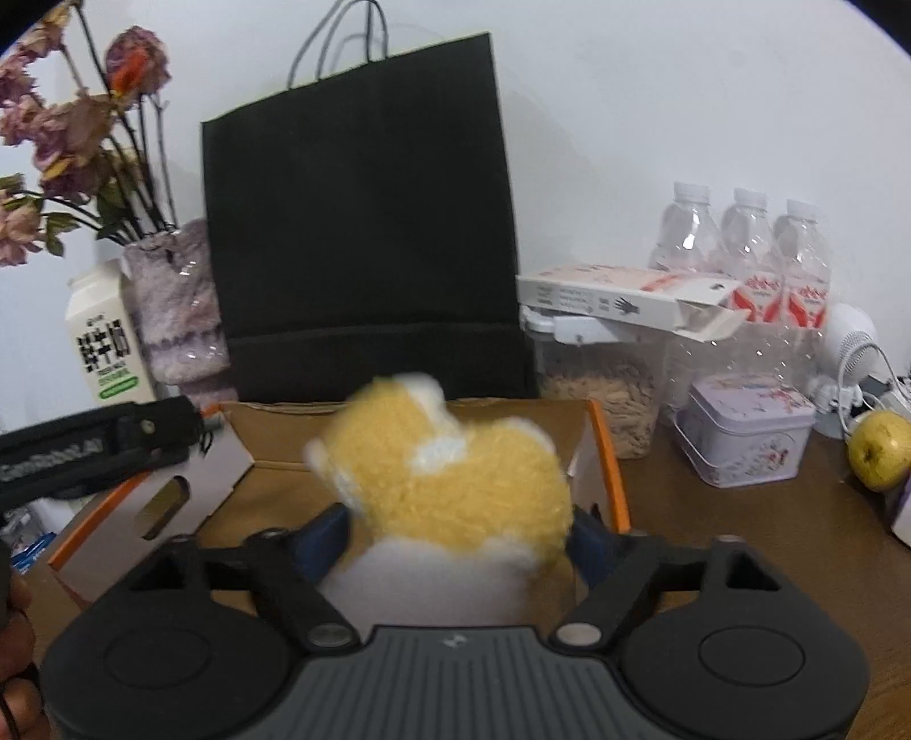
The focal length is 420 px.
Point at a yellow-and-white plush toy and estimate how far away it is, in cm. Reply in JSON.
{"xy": [463, 507], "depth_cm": 10.3}
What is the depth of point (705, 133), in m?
0.273
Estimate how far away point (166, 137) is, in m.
0.339
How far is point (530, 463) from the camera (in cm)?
11.0
